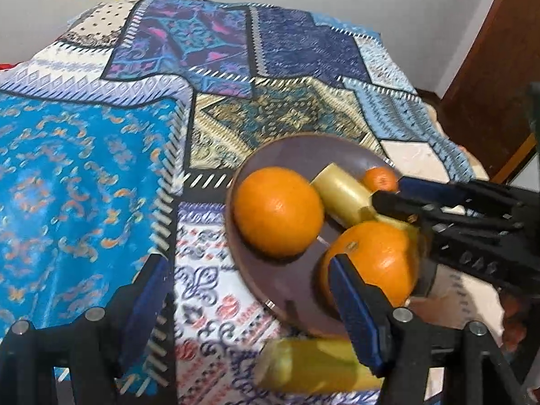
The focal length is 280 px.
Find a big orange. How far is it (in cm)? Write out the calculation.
Location: (278, 211)
Endpoints: (244, 179), (310, 244)
Apparent size = sqrt((310 - 244)^2 + (244 - 179)^2) = 93 px
Real size: about 6.1 cm
Distance = focal length * real size / apparent size = 280 * 6.1 / 93 = 18.4 cm
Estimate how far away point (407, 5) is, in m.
1.19
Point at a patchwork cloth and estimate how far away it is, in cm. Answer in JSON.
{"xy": [93, 156], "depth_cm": 21.2}
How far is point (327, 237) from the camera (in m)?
0.22
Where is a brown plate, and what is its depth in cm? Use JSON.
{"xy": [285, 287], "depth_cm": 18.3}
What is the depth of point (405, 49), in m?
1.46
